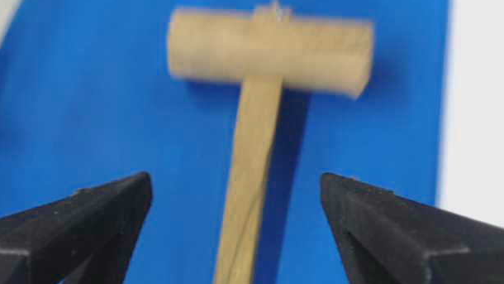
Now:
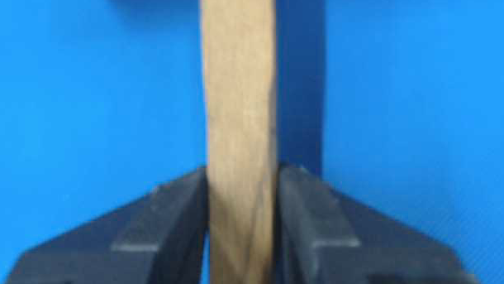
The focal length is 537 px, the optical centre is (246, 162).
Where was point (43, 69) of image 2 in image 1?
[146, 123]
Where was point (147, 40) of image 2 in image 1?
[207, 117]
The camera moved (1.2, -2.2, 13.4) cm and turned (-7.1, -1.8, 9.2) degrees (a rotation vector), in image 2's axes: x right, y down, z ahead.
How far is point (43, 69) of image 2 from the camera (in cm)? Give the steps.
Match in image 1: (146, 123)
Lens distortion: small
With the camera's turn undone = (146, 123) rotated by (7.1, 1.8, -9.2) degrees = (152, 71)
Disparity in x = 152 - 43 = 109 px
Pixels from centre = 152 - 246 = -94 px
Depth = (focal length × move right - pixels from centre × move ahead) / disparity = (537 × 1.2 - (-94) × 13.4) / 109 = (644.4 - (-1259.6)) / 109 = 1904 / 109 = 17.5 cm
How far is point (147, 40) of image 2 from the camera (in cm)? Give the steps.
Match in image 1: (207, 117)
Lens distortion: small
With the camera's turn undone = (207, 117) rotated by (7.1, 1.8, -9.2) degrees = (211, 55)
Disparity in x = 211 - 147 = 64 px
Pixels from centre = 211 - 246 = -35 px
Depth = (focal length × move right - pixels from centre × move ahead) / disparity = (537 × 1.2 - (-35) × 13.4) / 64 = (644.4 - (-469)) / 64 = 1113.4 / 64 = 17.4 cm
